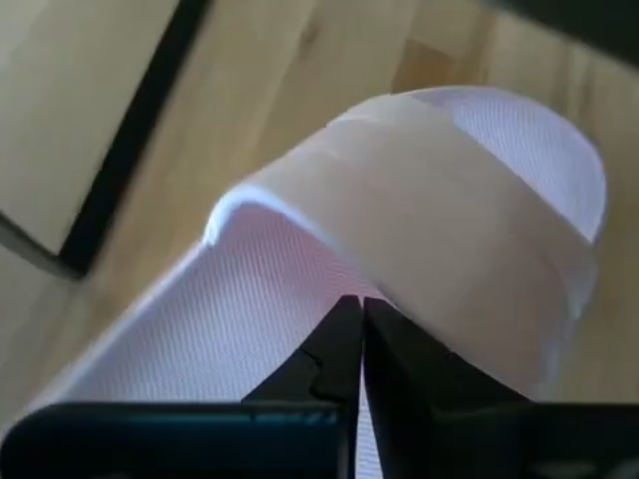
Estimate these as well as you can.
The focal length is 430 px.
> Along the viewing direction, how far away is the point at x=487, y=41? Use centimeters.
21.2 centimeters
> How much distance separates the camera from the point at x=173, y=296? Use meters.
0.136 meters
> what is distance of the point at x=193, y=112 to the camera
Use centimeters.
16.3 centimeters
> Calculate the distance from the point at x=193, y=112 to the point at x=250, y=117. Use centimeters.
2.1 centimeters
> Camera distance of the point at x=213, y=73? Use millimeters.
170 millimeters
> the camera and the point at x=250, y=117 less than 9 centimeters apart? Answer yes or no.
no
